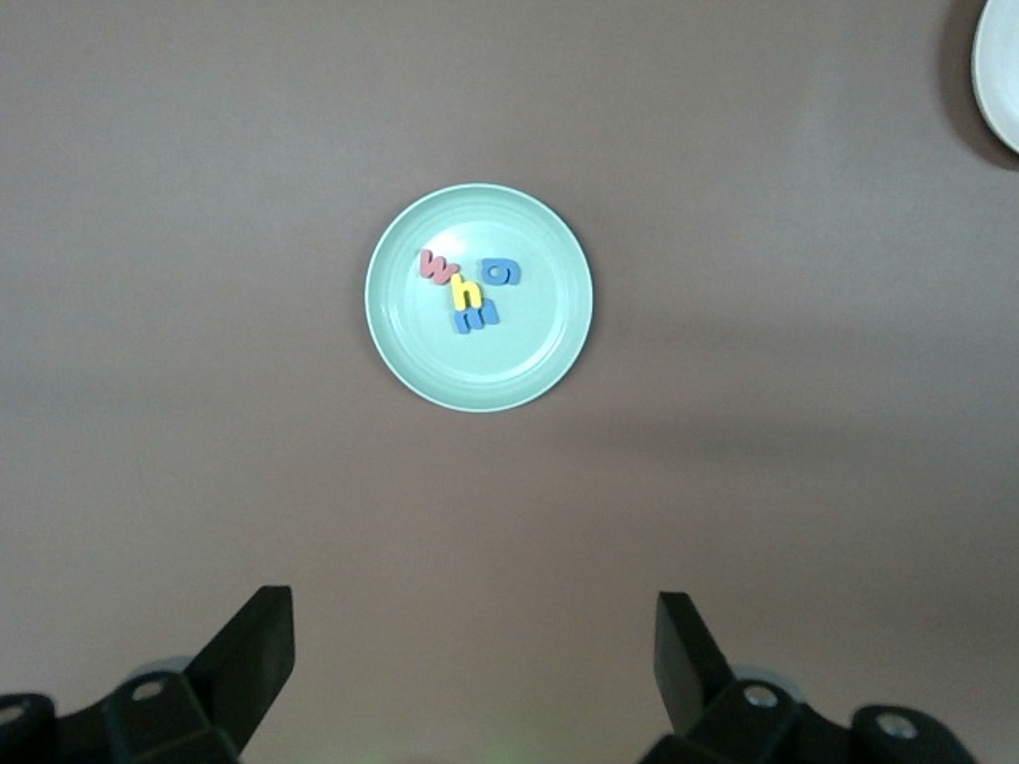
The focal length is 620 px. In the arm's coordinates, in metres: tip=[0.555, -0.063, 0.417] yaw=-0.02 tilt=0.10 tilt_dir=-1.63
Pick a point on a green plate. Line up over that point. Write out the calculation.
Green plate: at (478, 374)
Spot straight below the gripper: (505, 372)
Offset right in the picture ≈ -0.025 m
Offset up in the picture ≈ -0.002 m
Picture right, in the arm's axes = (cos(yaw), sin(yaw)) = (cos(-0.02), sin(-0.02)) = (1.000, -0.020)
Picture up, in the arm's axes = (-sin(yaw), cos(yaw)) = (0.020, 1.000)
Move = offset right × picture right + offset up × picture up = -0.025 × (1.000, -0.020) + (-0.002) × (0.020, 1.000) = (-0.025, -0.002) m
New position = tip + move = (0.555, -0.063) + (-0.025, -0.002) = (0.530, -0.065) m
Distance to move = √((-0.025)² + (-0.002)²) = 0.025 m
Lined up before moving (within 0.02 m)? 0.025 ≥ 0.02, so no
